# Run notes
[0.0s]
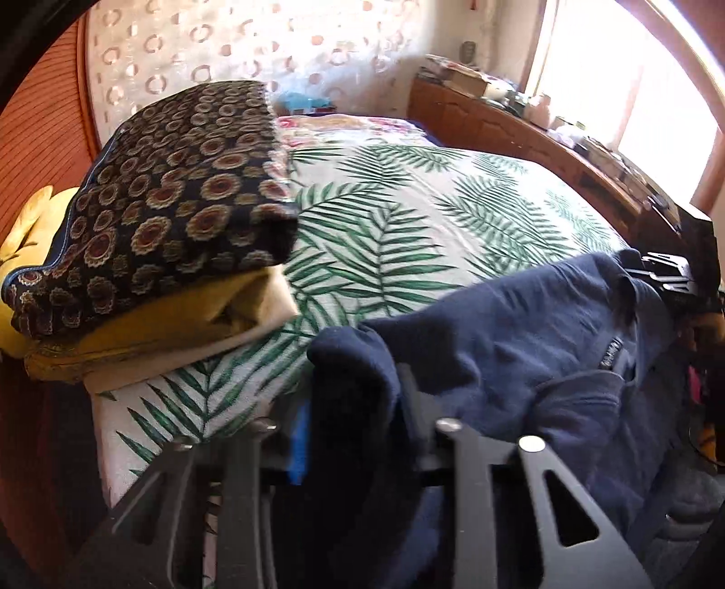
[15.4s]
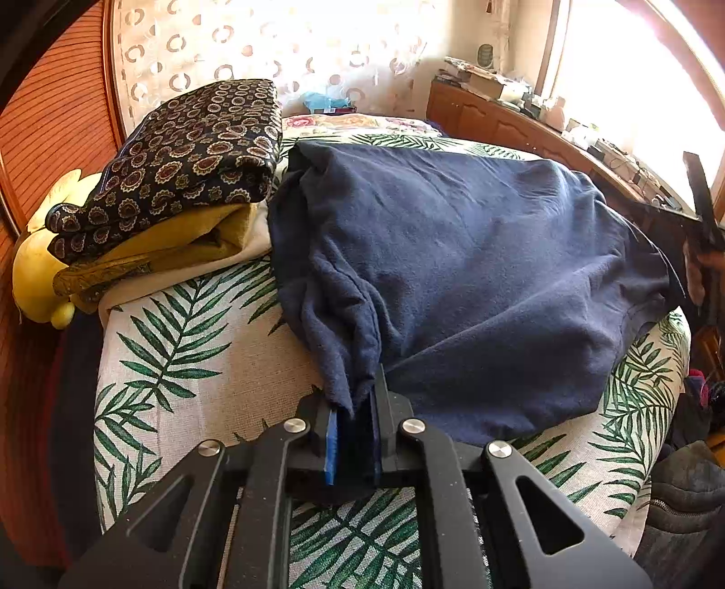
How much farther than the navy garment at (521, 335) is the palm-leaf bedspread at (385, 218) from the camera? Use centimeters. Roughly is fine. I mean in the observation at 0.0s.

6 centimeters

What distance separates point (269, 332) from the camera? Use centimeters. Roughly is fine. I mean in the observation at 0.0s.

14 centimeters

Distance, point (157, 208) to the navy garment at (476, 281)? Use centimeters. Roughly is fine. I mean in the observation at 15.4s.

19 centimeters

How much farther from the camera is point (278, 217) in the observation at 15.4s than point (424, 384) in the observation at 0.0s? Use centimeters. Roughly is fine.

6 centimeters

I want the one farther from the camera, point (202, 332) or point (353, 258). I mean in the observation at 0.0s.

Point (353, 258)

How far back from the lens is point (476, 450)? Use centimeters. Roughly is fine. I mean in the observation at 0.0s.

6 centimeters

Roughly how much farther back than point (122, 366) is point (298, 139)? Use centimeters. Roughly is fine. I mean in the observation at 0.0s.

85 centimeters

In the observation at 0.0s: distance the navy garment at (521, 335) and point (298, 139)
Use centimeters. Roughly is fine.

109 centimeters

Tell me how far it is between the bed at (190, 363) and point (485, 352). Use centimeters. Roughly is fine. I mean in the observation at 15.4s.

15 centimeters

